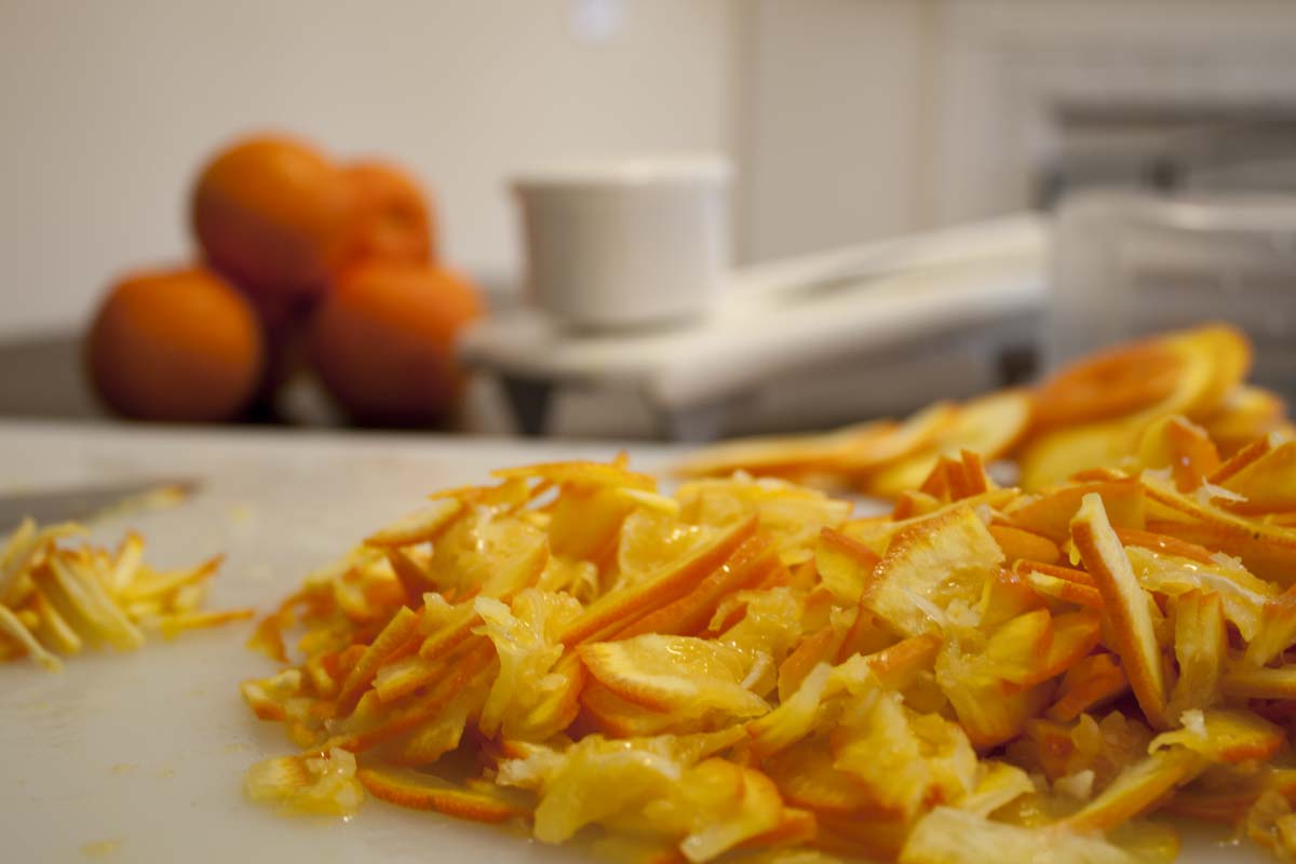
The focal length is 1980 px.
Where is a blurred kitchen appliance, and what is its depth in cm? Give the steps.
Pixel: (802, 339)
Edge pixels: (471, 365), (1041, 298)
Size in the image = sqrt((1041 - 471)^2 + (365 - 298)^2) = 574 px
Actual size ≈ 25.0 cm
Distance = focal length * actual size / size in the image = 1980 * 25.0 / 574 = 86.2 cm
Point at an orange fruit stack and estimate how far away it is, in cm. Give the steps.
Pixel: (287, 296)
Edge pixels: (85, 342), (459, 277)
Size in the image = sqrt((459 - 85)^2 + (342 - 277)^2) = 380 px
Actual size ≈ 16.0 cm
Distance = focal length * actual size / size in the image = 1980 * 16.0 / 380 = 83.4 cm
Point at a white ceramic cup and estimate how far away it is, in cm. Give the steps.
Pixel: (626, 240)
Edge pixels: (527, 251), (727, 229)
Size in the image = sqrt((727 - 527)^2 + (251 - 229)^2) = 201 px
Actual size ≈ 8.3 cm
Distance = focal length * actual size / size in the image = 1980 * 8.3 / 201 = 81.8 cm
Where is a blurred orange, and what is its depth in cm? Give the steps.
Pixel: (175, 348)
Edge pixels: (86, 341), (264, 354)
Size in the image = sqrt((264 - 86)^2 + (354 - 341)^2) = 178 px
Actual size ≈ 7.3 cm
Distance = focal length * actual size / size in the image = 1980 * 7.3 / 178 = 81.2 cm
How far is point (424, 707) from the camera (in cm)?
52.0
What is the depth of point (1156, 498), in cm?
53.3
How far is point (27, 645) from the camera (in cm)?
57.6
